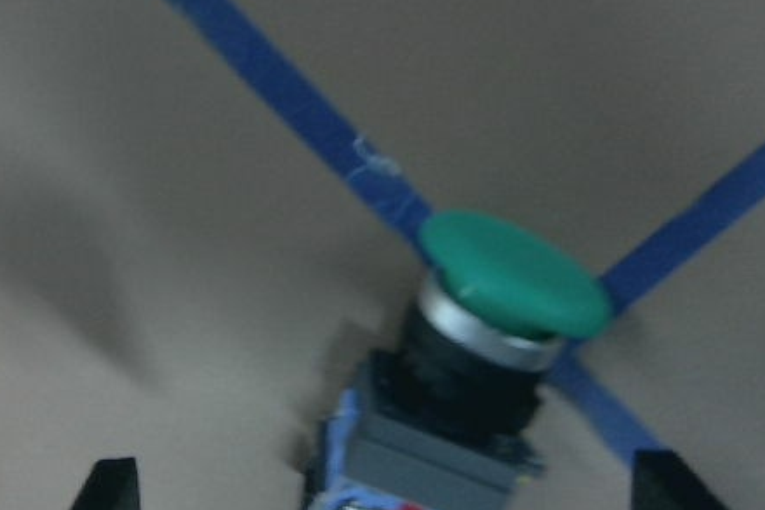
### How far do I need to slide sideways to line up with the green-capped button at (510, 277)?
2.2 centimeters to the right.

